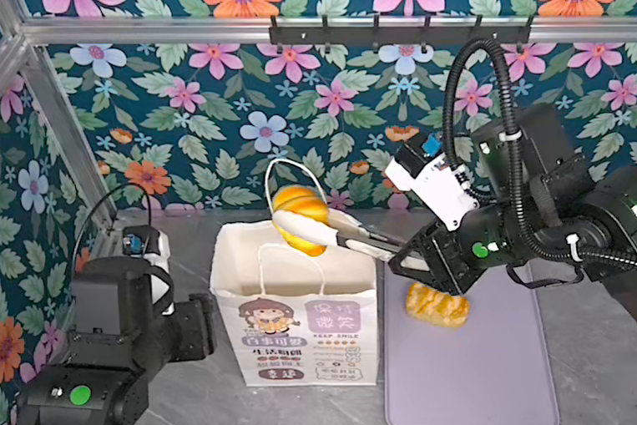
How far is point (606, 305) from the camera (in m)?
1.092
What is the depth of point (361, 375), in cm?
96.4
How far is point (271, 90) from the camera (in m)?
1.056
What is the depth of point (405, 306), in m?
1.065
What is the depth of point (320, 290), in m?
0.764
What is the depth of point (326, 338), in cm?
86.6
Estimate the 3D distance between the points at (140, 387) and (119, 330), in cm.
5.2
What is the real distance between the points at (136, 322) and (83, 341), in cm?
4.5
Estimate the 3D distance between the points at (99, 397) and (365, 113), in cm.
74.7
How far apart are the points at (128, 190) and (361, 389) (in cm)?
64.1
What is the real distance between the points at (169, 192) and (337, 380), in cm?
55.0
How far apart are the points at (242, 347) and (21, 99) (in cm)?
55.6
